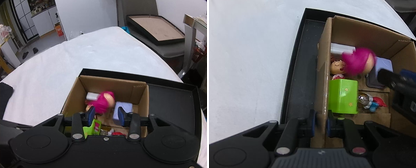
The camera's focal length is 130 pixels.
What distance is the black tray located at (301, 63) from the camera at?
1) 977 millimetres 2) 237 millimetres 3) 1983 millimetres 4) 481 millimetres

2

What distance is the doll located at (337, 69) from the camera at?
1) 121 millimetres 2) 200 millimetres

2

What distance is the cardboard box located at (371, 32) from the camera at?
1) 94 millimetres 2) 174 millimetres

2

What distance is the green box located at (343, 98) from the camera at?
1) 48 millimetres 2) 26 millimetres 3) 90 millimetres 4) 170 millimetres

4

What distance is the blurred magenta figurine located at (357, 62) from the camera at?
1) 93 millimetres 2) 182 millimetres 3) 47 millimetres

2

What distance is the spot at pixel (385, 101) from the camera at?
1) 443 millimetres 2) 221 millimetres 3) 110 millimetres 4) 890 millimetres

2

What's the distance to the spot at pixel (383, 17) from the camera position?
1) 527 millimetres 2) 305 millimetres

2

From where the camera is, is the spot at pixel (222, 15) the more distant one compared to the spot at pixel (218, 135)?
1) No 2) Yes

2

